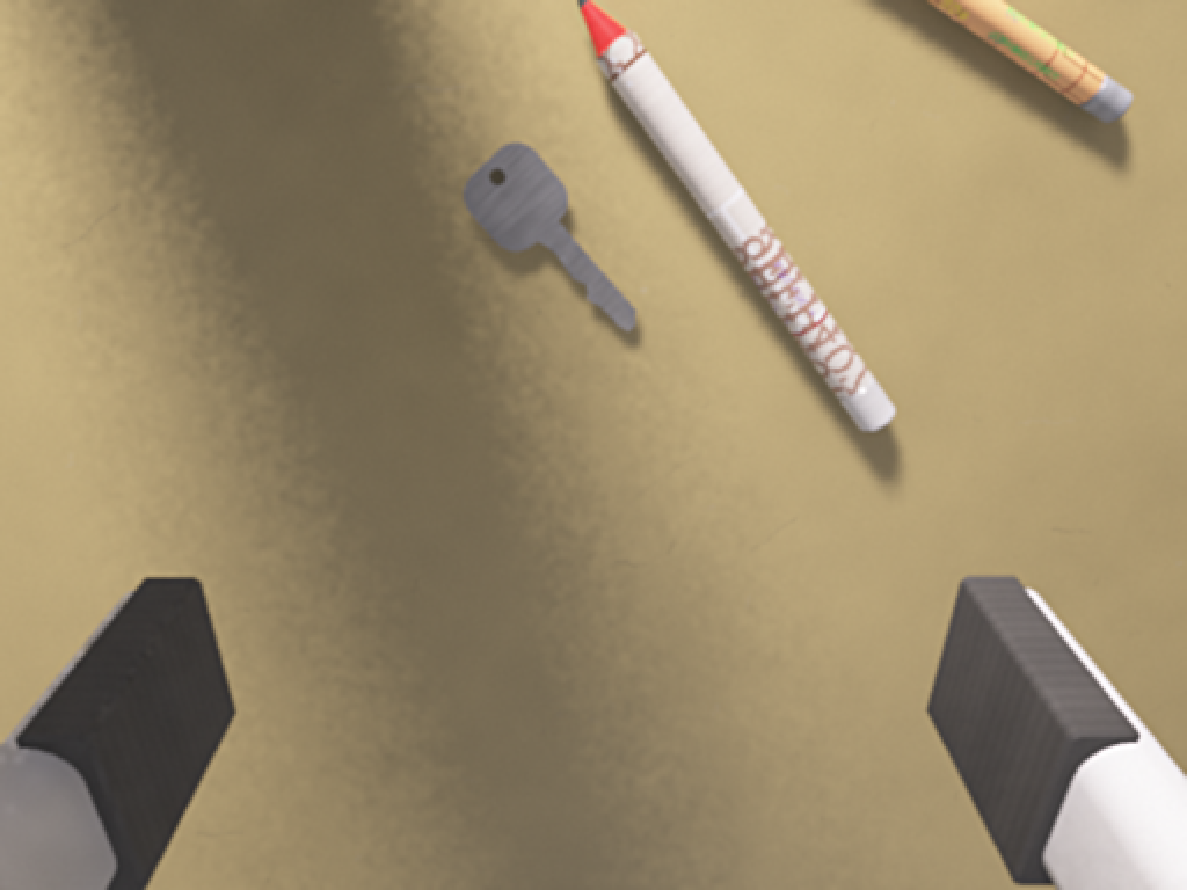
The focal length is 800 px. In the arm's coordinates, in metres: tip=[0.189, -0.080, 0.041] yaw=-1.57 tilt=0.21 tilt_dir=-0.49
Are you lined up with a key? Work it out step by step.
Key: at (536, 219)
Spot straight below the gripper: (542, 438)
Offset right in the image ≈ -0.001 m
Offset up in the image ≈ 0.057 m
Image right, in the arm's axes = (cos(yaw), sin(yaw)) = (cos(-1.57), sin(-1.57)) = (0.001, -1.000)
Image up, in the arm's axes = (-sin(yaw), cos(yaw)) = (1.000, 0.001)
Move = offset right * image right + offset up * image up = -0.001 * (0.001, -1.000) + 0.057 * (1.000, 0.001) = (0.057, 0.001) m
Goal = tip + move = (0.189, -0.080) + (0.057, 0.001) = (0.246, -0.079) m
Distance to move = sqrt(0.057^2 + 0.001^2) = 0.057 m
Lined up (within 0.02 m)? 0.057 >= 0.02, so no
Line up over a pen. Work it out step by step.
Pen: at (733, 216)
Spot straight below the gripper: (542, 438)
Offset right in the image ≈ 0.047 m
Offset up in the image ≈ 0.058 m
Image right, in the arm's axes = (cos(yaw), sin(yaw)) = (cos(-1.57), sin(-1.57)) = (0.001, -1.000)
Image up, in the arm's axes = (-sin(yaw), cos(yaw)) = (1.000, 0.001)
Move = offset right * image right + offset up * image up = 0.047 * (0.001, -1.000) + 0.058 * (1.000, 0.001) = (0.058, -0.047) m
Goal = tip + move = (0.189, -0.080) + (0.058, -0.047) = (0.247, -0.127) m
Distance to move = sqrt(0.058^2 + (-0.047)^2) = 0.075 m
Already lined up (within 0.02 m)? 0.075 >= 0.02, so no
